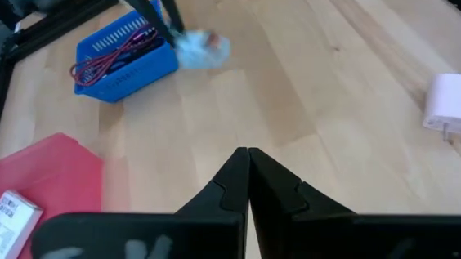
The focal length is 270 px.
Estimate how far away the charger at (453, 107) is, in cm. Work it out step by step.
Real size ≈ 5.1 cm
Edge pixels: (453, 73), (453, 132)
Size in the image = 132 − 73 = 59 px
Distance from the camera = focal length × real size / size in the image = 270 × 5.1 / 59 = 23.3 cm
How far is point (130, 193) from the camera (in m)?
0.322
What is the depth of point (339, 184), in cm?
24.1
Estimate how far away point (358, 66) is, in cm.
28.8
